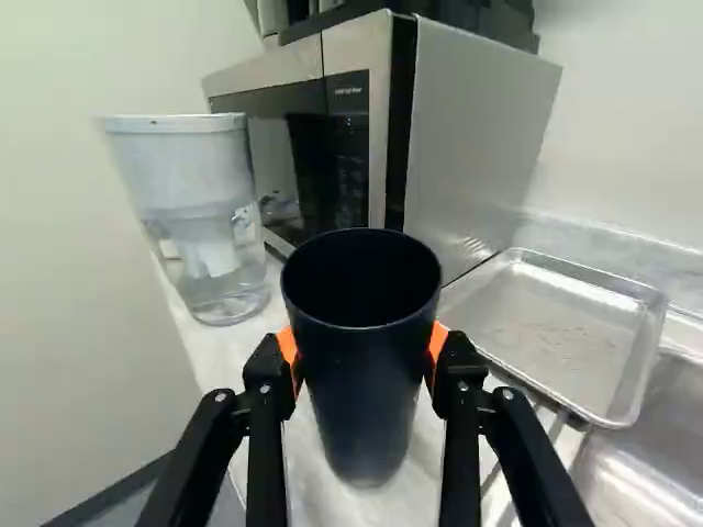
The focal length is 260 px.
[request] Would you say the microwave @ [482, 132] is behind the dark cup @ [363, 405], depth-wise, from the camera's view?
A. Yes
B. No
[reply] A
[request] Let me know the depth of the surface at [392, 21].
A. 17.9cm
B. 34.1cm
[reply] A
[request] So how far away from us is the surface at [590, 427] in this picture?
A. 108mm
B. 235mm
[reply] B
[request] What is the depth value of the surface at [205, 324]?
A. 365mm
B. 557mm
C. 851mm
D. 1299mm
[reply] A
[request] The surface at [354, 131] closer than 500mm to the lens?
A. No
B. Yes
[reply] B
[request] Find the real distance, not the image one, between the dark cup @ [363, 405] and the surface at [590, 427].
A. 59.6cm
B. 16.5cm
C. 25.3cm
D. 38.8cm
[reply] C
